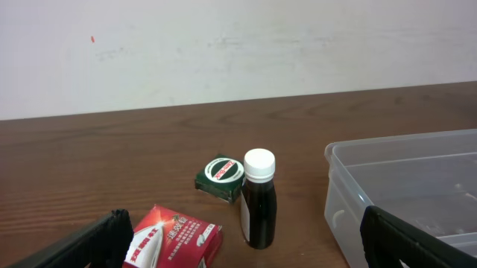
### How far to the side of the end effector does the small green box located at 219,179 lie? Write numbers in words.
Three centimetres left

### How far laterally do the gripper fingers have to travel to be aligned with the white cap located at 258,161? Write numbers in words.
Two centimetres right

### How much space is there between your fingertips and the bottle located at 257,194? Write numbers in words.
Fourteen centimetres

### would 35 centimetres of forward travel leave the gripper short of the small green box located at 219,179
Nope

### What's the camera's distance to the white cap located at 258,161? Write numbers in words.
Twenty-three centimetres

